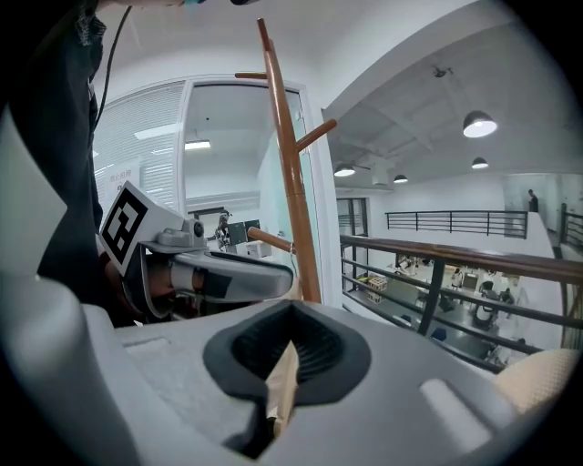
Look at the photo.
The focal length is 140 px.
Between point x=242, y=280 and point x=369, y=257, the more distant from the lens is point x=369, y=257.
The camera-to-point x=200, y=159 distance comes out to 3.02 m.
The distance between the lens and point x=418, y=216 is 4.88 m.
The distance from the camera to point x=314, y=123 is 1.01 m.
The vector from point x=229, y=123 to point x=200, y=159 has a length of 1.35 m.
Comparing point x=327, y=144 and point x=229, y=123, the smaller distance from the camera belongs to point x=327, y=144.
